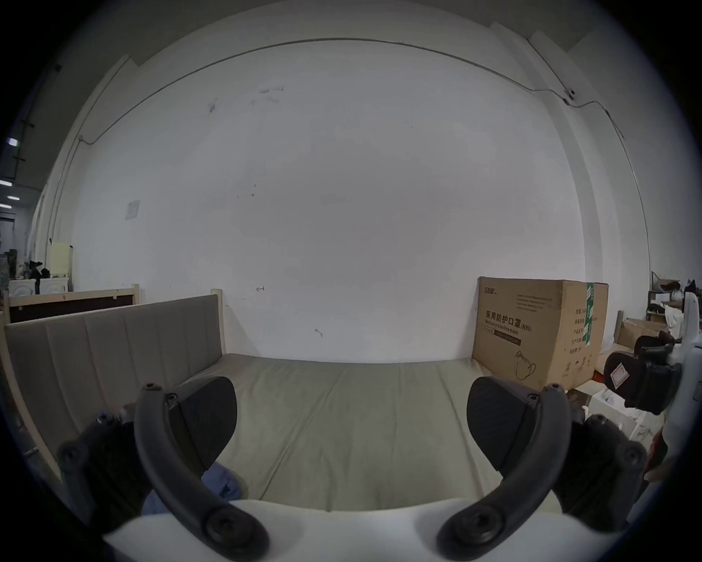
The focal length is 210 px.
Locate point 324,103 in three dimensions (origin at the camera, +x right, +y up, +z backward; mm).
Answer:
(-178, 1196, -1049)

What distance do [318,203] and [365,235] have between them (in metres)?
0.315

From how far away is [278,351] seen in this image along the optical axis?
3.602ft

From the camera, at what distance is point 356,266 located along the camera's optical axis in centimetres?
109.2

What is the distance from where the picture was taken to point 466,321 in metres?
1.108

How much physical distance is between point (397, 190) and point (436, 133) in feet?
1.763

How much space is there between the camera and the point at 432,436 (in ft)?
1.576

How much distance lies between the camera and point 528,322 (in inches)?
26.58

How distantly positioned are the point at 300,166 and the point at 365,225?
1.736ft

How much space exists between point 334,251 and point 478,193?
0.972m

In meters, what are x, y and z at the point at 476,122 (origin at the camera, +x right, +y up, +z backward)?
(0.918, 1.172, -1.037)

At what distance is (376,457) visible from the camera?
0.414 metres

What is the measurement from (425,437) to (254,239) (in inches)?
47.37

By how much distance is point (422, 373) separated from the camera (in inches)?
36.93

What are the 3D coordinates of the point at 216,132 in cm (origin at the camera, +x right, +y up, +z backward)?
(-99.0, 109.5, -104.8)

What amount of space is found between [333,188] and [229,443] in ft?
3.960

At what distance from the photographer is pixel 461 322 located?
110.8 cm

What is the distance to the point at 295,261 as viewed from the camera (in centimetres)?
108.8
